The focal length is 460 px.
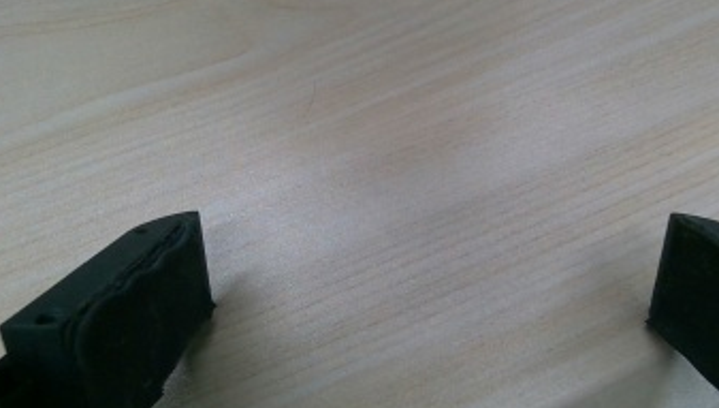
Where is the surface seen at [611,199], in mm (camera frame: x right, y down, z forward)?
(59, -1, 105)

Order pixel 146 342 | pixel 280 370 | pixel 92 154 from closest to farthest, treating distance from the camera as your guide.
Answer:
1. pixel 146 342
2. pixel 280 370
3. pixel 92 154

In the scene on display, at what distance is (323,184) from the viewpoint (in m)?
0.11

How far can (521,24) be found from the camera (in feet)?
0.43

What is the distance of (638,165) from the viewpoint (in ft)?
0.35

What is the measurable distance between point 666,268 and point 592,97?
0.188ft

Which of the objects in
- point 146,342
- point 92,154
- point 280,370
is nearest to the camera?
point 146,342

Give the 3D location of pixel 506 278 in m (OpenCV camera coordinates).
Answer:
(0.032, 0.016, 0.098)

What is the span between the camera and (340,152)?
11.5 cm

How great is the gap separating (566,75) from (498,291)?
0.214ft

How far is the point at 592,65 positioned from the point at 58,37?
152mm

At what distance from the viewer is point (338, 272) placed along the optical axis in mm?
101

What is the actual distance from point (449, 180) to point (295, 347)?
51 millimetres

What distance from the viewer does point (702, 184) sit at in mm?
105

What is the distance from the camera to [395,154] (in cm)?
11.4

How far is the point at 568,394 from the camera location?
0.09 m

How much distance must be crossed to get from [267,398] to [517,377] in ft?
0.16

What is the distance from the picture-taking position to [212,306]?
9.8 cm

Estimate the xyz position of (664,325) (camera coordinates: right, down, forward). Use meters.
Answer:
(0.058, 0.023, 0.084)

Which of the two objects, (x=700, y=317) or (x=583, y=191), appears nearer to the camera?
(x=700, y=317)

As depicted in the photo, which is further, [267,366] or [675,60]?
[675,60]

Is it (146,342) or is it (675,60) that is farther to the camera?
(675,60)
